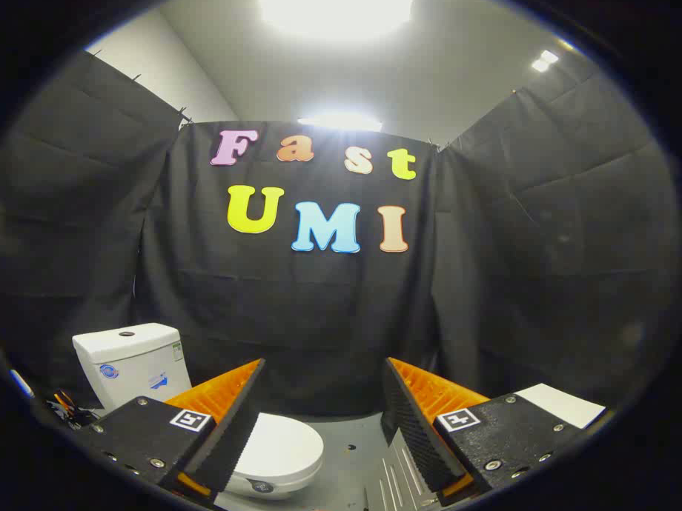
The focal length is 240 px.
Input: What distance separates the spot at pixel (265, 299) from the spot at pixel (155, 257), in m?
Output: 0.69 m.
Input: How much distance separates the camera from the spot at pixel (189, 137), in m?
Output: 1.27 m.
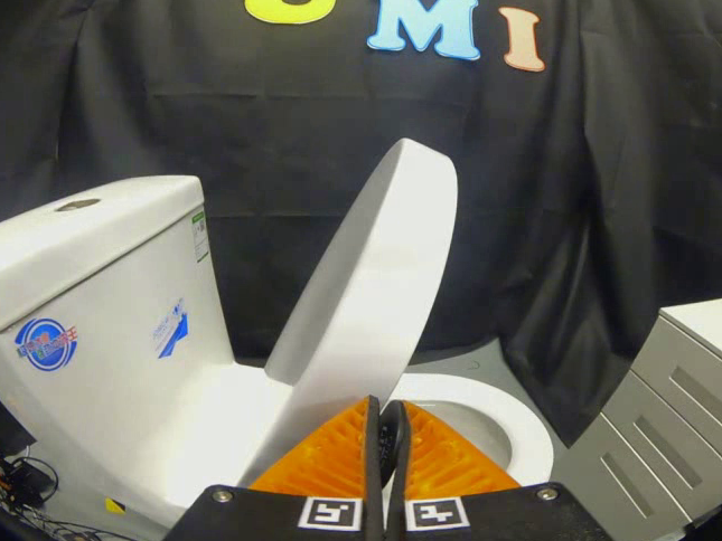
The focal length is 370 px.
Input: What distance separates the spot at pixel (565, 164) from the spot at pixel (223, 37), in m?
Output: 1.17 m.
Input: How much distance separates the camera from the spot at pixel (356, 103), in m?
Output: 0.92 m.
